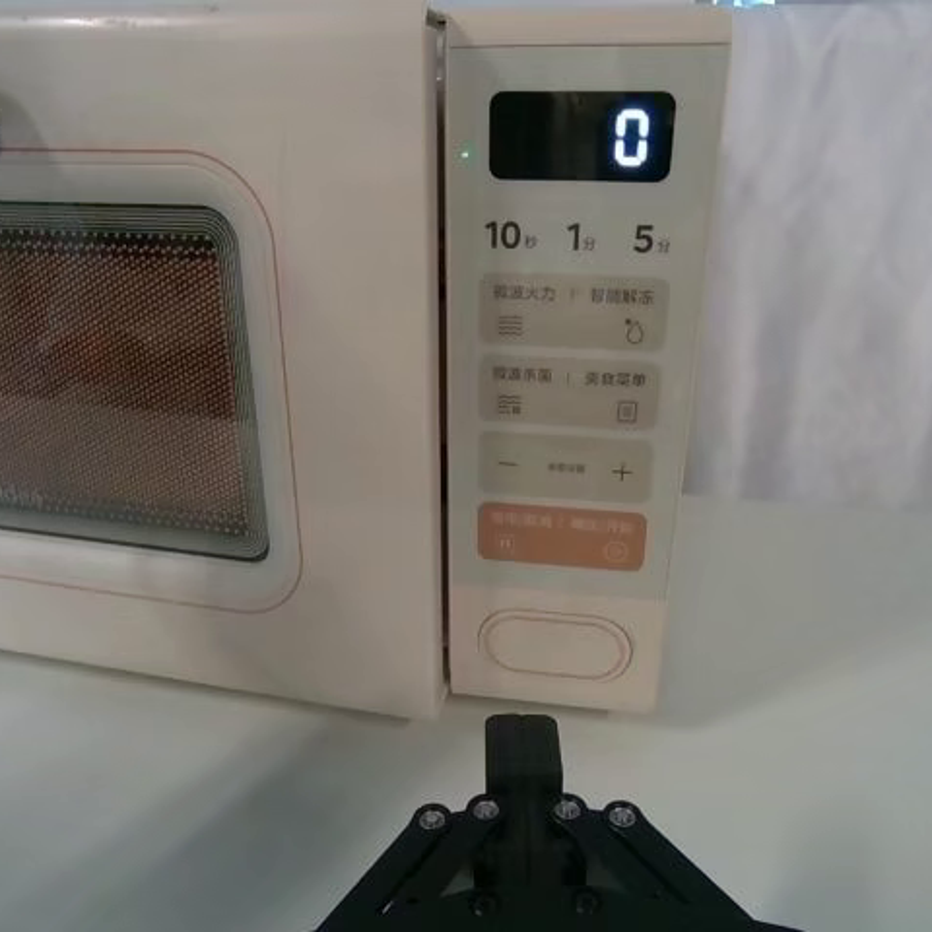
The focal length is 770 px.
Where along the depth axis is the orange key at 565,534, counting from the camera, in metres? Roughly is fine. The orange key at 565,534 sits about 0.27 m away.
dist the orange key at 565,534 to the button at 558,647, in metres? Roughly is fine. It's about 0.05 m.
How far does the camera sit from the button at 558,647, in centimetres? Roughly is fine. It's about 29 cm away.
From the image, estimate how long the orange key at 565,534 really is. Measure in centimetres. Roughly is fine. It measures roughly 6 cm.
